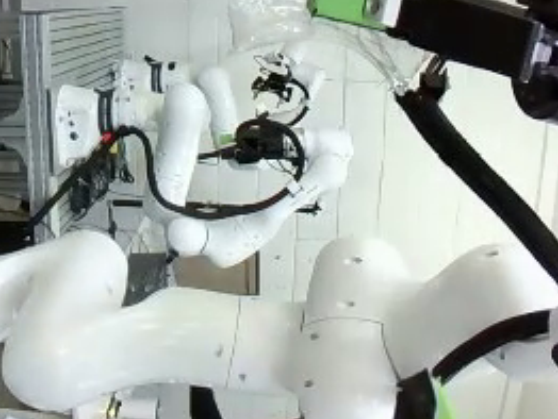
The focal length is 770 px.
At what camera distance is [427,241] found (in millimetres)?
3883

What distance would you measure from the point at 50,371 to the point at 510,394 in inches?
149.77

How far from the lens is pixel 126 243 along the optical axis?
2612 millimetres

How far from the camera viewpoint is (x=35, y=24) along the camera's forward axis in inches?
70.85

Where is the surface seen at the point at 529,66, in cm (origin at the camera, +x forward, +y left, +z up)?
(33.5, -11.5, 6.3)

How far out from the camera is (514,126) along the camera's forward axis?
370.3 cm

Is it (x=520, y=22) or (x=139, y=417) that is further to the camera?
(x=139, y=417)

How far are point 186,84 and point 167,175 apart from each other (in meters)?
0.26

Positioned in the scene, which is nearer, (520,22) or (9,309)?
(520,22)

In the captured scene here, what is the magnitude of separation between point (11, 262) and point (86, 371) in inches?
6.93

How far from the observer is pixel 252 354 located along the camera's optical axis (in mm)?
795

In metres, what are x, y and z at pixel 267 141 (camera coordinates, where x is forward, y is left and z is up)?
(1.967, 0.027, 0.173)

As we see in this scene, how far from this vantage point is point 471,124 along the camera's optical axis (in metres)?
3.71

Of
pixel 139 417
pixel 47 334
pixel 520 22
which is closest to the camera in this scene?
pixel 520 22

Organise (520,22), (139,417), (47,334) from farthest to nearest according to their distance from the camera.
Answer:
(139,417) > (47,334) > (520,22)

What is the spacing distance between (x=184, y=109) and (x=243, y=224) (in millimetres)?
340

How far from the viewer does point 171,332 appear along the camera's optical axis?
0.80 meters

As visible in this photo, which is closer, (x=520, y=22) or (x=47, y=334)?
(x=520, y=22)

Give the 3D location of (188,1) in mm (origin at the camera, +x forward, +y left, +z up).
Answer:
(3517, 406, 980)

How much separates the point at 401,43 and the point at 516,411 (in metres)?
4.10

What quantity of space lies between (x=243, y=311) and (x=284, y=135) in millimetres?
1176

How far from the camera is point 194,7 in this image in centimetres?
352.6

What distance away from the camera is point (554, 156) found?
12.274 feet
